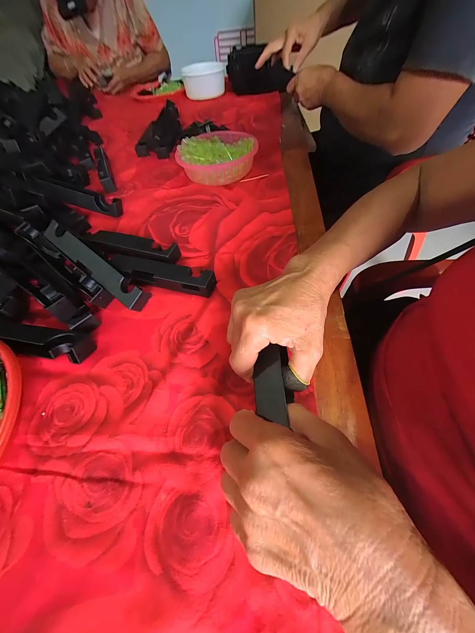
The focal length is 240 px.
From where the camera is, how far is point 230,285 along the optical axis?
1.072 ft

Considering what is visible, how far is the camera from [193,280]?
0.31m

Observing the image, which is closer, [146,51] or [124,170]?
[124,170]

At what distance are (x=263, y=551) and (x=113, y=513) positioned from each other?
0.14 meters

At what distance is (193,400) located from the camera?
24.5 cm

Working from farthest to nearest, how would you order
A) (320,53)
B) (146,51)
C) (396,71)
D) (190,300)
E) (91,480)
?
(146,51), (320,53), (396,71), (190,300), (91,480)

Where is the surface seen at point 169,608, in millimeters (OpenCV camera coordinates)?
(-46, 199, 160)

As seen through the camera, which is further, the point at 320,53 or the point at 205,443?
the point at 320,53

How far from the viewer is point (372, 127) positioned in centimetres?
42.8

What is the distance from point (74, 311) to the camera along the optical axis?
29.0 cm

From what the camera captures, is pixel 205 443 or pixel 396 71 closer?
pixel 205 443

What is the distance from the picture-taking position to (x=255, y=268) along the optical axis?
0.35 metres

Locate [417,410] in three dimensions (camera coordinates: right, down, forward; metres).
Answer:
(0.159, 0.083, 0.208)

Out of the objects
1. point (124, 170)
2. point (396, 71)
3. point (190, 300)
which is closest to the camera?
point (190, 300)

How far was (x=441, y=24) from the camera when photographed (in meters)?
0.34

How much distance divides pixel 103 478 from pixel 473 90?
0.75m

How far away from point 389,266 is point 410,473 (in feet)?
0.87

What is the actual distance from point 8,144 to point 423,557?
2.610ft

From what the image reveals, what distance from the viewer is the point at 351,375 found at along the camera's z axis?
0.25 m

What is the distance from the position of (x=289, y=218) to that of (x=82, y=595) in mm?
478

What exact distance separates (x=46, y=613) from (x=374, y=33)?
2.912 ft

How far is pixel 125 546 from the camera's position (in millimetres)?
185

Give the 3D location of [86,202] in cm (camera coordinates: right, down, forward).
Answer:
(-27.8, -21.1, 43.2)
